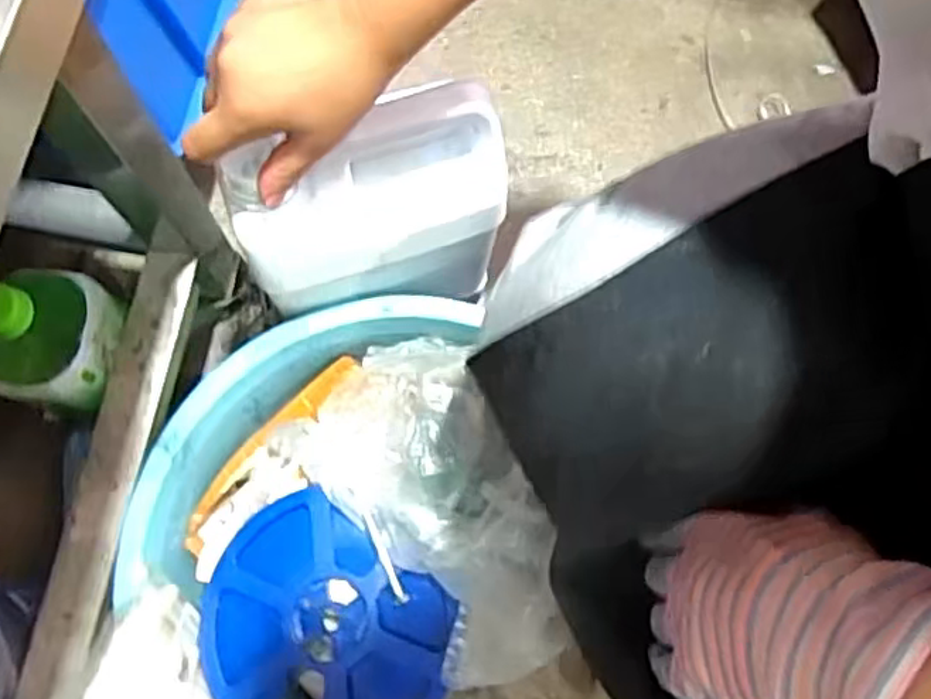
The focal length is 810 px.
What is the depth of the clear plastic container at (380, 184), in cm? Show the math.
Edge pixels: (217, 180), (508, 180)
Actual size ≈ 19.3 cm
Apparent size = 508 - 217 = 291 px
Depth = focal length * actual size / apparent size = 810 * 19.3 / 291 = 53.7 cm
